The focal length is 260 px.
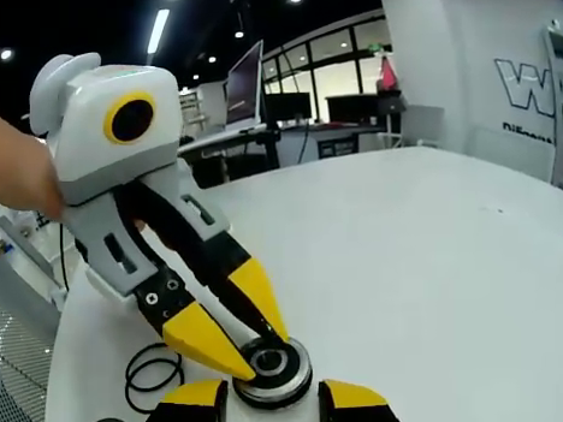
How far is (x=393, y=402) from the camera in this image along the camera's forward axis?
0.095 m

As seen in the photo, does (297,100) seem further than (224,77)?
No

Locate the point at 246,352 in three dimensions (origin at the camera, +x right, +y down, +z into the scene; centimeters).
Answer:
(-1.9, 7.5, 12.0)

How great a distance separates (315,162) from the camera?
2.241 feet

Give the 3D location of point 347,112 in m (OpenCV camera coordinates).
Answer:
(0.768, -1.194, 2.805)

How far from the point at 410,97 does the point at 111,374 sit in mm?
2597

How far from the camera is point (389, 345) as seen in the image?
132 millimetres

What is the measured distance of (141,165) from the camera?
0.124 metres

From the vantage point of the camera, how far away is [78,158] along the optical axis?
0.086 meters

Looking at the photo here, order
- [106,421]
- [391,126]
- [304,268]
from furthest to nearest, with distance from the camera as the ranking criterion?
[391,126], [304,268], [106,421]

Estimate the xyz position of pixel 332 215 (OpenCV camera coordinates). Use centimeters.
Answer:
(6.7, 0.5, 33.1)

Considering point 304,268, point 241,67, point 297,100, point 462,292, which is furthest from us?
point 297,100

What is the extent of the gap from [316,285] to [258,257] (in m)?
0.075

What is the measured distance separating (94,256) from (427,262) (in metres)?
0.256

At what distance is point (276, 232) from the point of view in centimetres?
30.0

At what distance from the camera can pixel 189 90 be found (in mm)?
4104

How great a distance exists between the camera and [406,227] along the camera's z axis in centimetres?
28.0

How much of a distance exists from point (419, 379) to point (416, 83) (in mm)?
2502

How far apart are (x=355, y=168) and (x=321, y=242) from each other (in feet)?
1.218

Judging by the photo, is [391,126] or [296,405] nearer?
[296,405]

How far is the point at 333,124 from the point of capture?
2312mm

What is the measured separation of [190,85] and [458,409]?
4.995 m

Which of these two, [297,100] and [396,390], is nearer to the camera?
[396,390]
